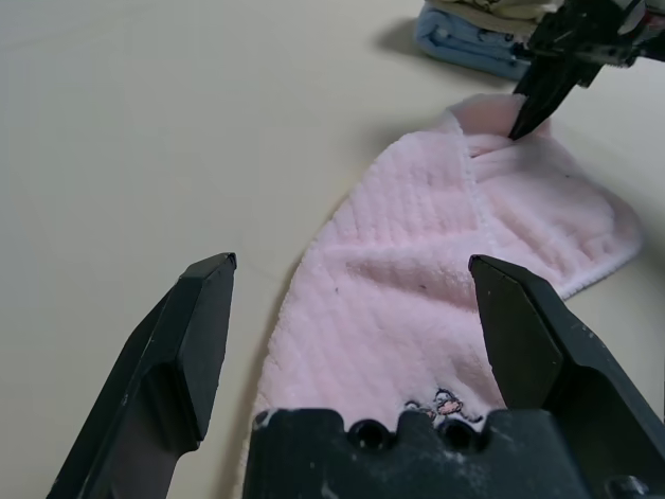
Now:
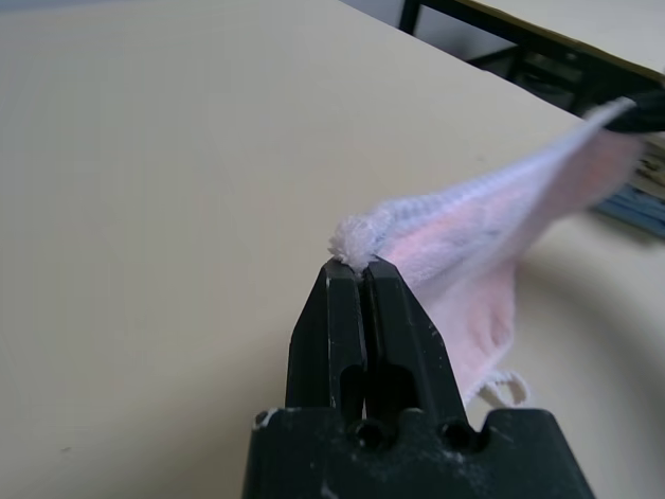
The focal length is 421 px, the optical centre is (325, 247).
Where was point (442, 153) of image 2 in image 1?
[271, 26]
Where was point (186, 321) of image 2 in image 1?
out of view
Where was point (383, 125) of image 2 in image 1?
[200, 5]
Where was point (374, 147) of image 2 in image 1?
[188, 26]
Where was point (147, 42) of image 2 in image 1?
out of view
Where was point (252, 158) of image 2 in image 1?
[19, 47]
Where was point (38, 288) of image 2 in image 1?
out of view
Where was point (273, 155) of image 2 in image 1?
[51, 42]
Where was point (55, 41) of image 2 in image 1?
out of view
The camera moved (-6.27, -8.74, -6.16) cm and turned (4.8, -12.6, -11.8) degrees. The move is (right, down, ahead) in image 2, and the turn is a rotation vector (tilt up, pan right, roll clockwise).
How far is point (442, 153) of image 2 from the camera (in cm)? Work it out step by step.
In image 1: (271, 26)
Lens distortion: small
Corrected for the turn = (271, 26) rotated by (-4.8, 12.6, 11.8) degrees = (405, 71)
Disparity in y = 71 − 153 = -82 px
Pixels from centre = 71 − 247 = -176 px
Depth = (focal length × move down − pixels from centre × move ahead) / disparity = (421 × (-8.74) − (-176) × (-6.16)) / (-82) = (-3679.54 − 1084.16) / (-82) = -4763.7 / (-82) = 58.1 cm
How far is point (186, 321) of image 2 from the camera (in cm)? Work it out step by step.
In image 1: out of view, so can't triangulate
Estimated depth ≈ 35.0 cm
